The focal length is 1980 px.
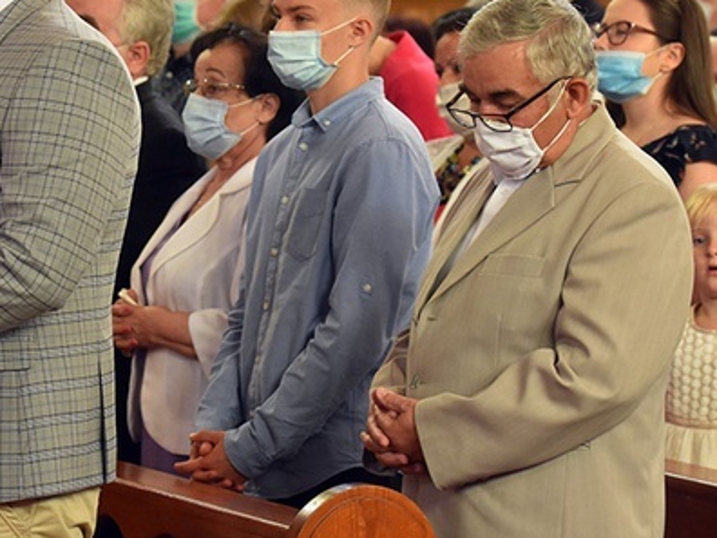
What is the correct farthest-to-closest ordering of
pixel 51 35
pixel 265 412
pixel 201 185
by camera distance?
pixel 201 185 > pixel 265 412 > pixel 51 35

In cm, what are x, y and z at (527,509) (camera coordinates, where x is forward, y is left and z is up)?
(301, -25, -36)

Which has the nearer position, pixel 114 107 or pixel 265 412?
pixel 114 107

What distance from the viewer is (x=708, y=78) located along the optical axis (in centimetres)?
448

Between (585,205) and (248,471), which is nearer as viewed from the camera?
(585,205)

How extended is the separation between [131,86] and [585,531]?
95cm

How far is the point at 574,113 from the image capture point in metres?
3.08

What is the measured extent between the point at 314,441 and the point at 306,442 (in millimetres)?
15

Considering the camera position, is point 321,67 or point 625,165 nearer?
point 625,165

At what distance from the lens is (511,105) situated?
3.06 metres

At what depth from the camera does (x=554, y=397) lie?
2930 mm

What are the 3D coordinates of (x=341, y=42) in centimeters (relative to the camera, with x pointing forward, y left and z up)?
(384, 3, 44)

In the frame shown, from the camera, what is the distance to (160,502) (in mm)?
3453

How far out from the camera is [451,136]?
5093 millimetres

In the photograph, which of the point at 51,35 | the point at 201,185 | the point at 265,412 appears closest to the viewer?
the point at 51,35

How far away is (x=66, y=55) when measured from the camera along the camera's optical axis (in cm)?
287

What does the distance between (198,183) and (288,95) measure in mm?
278

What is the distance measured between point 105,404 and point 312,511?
347mm

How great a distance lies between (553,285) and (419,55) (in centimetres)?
243

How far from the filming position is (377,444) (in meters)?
3.10

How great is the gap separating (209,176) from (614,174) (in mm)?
1504

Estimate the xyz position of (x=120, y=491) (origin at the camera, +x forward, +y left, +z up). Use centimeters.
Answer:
(356, 43, -40)

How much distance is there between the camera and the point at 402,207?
365cm
